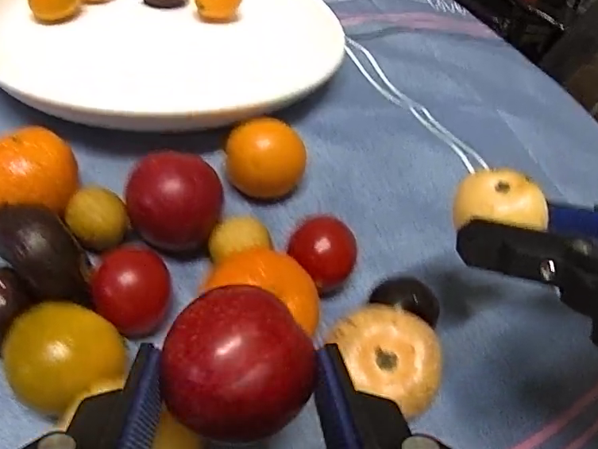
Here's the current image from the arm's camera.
- If someone who confuses left with right were asked to point at the object on the left here, which would they point at, the red fruit near (238, 362) or the orange fruit near (31, 164)?
= the red fruit
- Suppose the red fruit near (238, 362) leans over sideways onto the orange fruit near (31, 164). Which side of the red fruit near (238, 362) should be propped, left or right, camera's view?
= left
- After mirroring the image left-to-right, which would appear higher, the red fruit near (238, 362) or the orange fruit near (31, 164)?
= the orange fruit
